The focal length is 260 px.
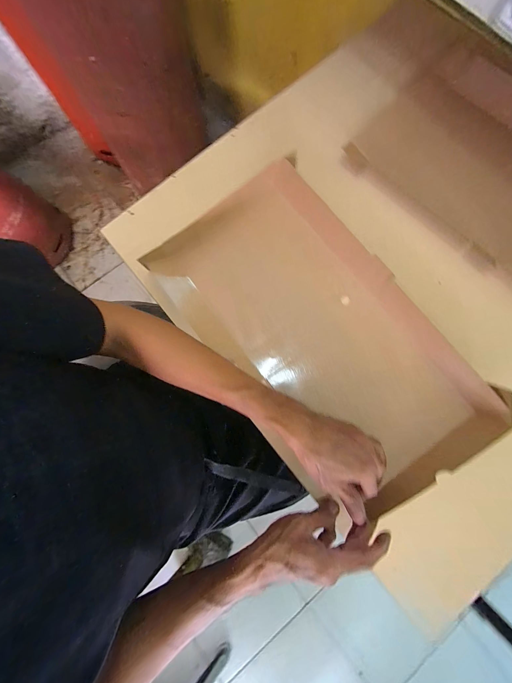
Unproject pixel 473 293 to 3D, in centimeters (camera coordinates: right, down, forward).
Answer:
(34.8, -7.7, 40.1)

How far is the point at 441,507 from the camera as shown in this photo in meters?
0.421

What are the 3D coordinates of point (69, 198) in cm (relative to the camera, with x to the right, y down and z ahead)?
(-92.6, -71.4, 129.2)

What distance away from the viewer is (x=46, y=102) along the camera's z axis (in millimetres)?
1232

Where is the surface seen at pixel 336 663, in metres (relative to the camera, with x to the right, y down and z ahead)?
(0.294, 1.168, 0.926)

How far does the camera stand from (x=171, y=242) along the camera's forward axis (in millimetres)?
438

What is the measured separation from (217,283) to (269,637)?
1265 mm

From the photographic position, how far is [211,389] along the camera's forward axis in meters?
0.312

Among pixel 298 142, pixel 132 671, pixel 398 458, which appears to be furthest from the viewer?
pixel 298 142

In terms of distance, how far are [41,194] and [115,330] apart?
4.966 ft

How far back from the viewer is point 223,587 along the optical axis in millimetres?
293

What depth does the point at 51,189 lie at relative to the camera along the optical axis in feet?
4.203

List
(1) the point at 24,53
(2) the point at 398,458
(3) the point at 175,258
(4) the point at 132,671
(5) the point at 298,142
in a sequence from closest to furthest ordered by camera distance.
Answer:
(4) the point at 132,671 → (2) the point at 398,458 → (3) the point at 175,258 → (5) the point at 298,142 → (1) the point at 24,53

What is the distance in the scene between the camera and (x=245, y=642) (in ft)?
3.085

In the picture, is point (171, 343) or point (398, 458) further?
point (398, 458)

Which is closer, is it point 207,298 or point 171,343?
point 171,343

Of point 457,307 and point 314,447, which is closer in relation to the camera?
point 314,447

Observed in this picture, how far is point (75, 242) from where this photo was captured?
124.5 centimetres

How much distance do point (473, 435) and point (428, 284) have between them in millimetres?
236

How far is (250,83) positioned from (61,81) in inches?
36.58

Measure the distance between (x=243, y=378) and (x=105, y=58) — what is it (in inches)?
67.97

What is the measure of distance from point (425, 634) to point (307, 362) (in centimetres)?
119.0

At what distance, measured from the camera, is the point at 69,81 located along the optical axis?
4.068 ft
